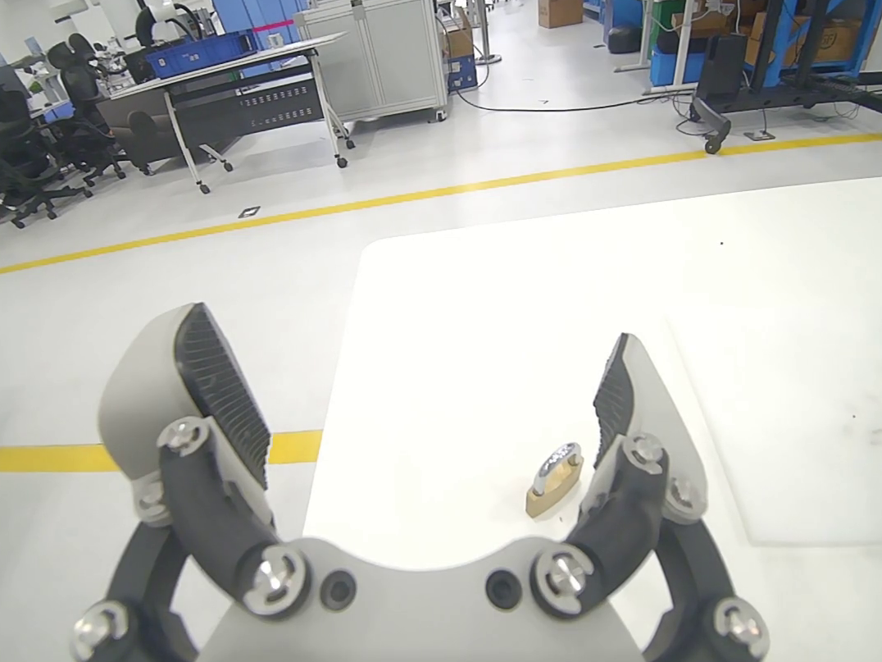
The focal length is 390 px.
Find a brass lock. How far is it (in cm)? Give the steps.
Position in the image: (554, 480)
Edge pixels: (526, 509), (580, 451)
Apparent size = sqrt((580 - 526)^2 + (509 - 451)^2) = 79 px
Real size: about 5.3 cm
Distance from the camera = focal length * real size / apparent size = 390 * 5.3 / 79 = 26.2 cm
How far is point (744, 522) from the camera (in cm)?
23.8
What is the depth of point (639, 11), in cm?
320.9
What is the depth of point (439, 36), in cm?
271.9
